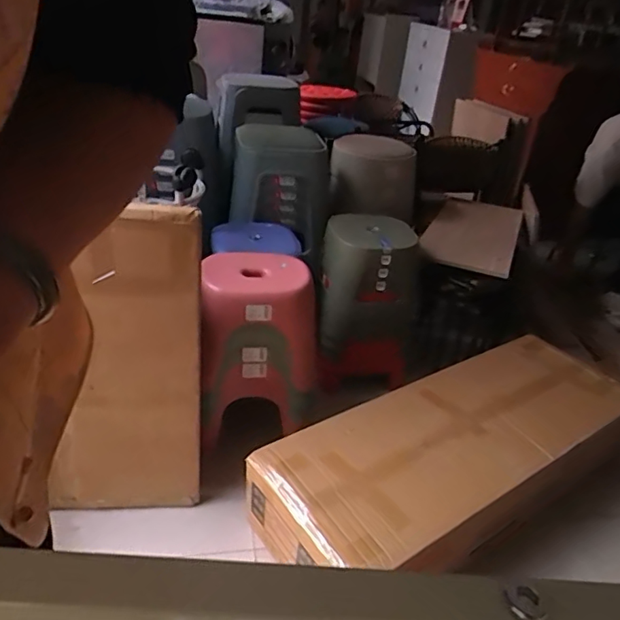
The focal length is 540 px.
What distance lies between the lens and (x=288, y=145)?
1864mm

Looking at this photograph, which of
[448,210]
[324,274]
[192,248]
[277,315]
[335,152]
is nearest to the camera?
[192,248]

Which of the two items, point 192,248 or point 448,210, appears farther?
point 448,210

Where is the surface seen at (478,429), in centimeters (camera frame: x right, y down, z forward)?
(43.0, 30.5, 137.5)

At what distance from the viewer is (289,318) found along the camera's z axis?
4.271 ft

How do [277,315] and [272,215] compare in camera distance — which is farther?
[272,215]

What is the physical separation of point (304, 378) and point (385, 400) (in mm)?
276

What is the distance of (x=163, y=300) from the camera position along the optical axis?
1.064 m

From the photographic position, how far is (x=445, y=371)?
153.6 centimetres

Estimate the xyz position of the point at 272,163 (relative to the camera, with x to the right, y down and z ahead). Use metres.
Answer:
(-0.127, -0.494, 1.823)

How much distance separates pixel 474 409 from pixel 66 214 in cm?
133.7

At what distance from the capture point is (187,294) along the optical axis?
42.47 inches

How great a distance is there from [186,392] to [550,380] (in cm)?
99.9

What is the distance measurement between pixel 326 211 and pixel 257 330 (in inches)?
24.64

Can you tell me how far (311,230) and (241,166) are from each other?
0.325m

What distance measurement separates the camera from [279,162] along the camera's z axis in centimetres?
182.8

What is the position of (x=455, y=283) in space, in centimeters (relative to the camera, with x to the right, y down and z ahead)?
(46.5, -8.4, 173.0)

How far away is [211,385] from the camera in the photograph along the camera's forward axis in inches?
55.55

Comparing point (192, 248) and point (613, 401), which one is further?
point (613, 401)

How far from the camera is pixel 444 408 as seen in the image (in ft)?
4.693

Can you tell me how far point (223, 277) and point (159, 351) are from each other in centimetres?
29.4

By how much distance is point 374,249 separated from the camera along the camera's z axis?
5.013 feet

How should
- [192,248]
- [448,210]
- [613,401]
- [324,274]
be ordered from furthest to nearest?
[448,210] > [324,274] > [613,401] > [192,248]
